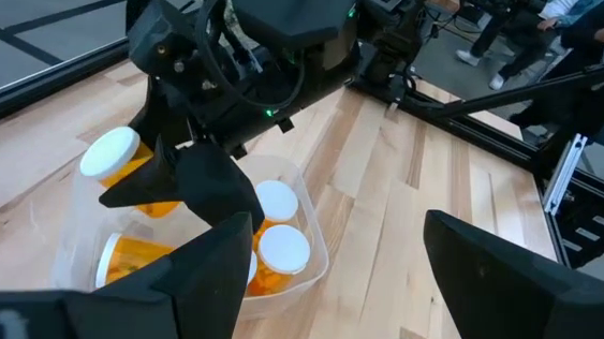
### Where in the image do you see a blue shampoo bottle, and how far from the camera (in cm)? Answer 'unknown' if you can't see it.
unknown

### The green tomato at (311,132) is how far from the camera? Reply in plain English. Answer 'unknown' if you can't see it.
unknown

